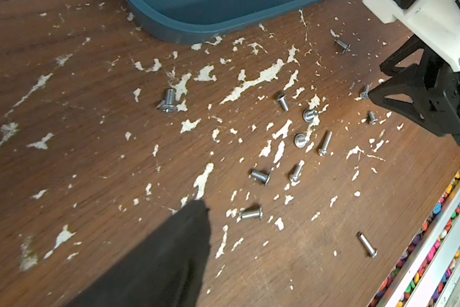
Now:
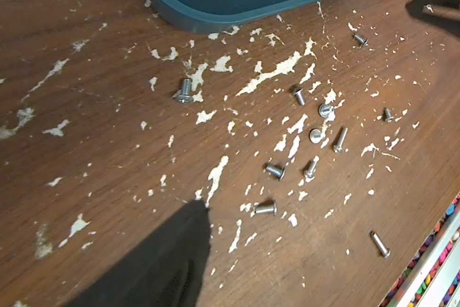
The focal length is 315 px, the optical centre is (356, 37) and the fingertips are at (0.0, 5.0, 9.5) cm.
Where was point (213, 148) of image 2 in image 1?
[198, 156]
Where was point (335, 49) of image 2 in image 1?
[318, 55]
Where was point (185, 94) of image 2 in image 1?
[169, 104]
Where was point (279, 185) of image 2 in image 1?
[265, 190]
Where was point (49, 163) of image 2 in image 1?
[34, 176]
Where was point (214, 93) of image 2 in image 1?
[198, 102]
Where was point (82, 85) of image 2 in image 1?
[66, 99]
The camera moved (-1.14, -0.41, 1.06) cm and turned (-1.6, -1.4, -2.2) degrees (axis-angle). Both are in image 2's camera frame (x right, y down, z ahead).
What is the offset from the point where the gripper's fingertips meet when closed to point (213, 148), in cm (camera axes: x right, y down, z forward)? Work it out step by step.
Same point in image 1: (198, 156)
Lens distortion: small
Corrected for the turn = (198, 156) rotated by (1.6, 1.4, 2.2) degrees = (205, 139)
Shift in y = 139 − 148 = -9 px, too small to triangulate
Depth ≈ 24.2 cm
Right of the camera ≈ -11.0 cm
Down from the camera ≈ 8.0 cm
Offset = (right, down, depth) − fingertips = (-11.0, 8.0, 24.2) − (0.0, 5.0, 9.5) = (-11.0, 3.0, 14.7) cm
Between the fingers? no
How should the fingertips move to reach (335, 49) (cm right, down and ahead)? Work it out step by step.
Same point in image 1: (318, 55)
Lens distortion: small
Corrected for the turn = (318, 55) rotated by (1.6, 1.4, 2.2) degrees = (325, 45)
Shift in x = 325 − 335 = -10 px
Pixels from centre = 325 − 356 = -31 px
Depth = (focal length × move right − pixels from centre × move ahead) ÷ shift = (315 × (-1.14) − (-31) × 1.06) ÷ (-10) = (-359.1 − (-32.86)) ÷ (-10) = -326.24 ÷ (-10) = 32.6 cm
Right of the camera = (x − centre x) × depth ÷ focal length = (335 − 356) × 32.6 ÷ 315 = -2.2 cm
Down from the camera = (y − centre y) × depth ÷ focal length = (49 − 37) × 32.6 ÷ 315 = 1.2 cm
Offset = (right, down, depth) − fingertips = (-2.2, 1.2, 32.6) − (0.0, 5.0, 9.5) = (-2.2, -3.8, 23.1) cm
Between the fingers? no
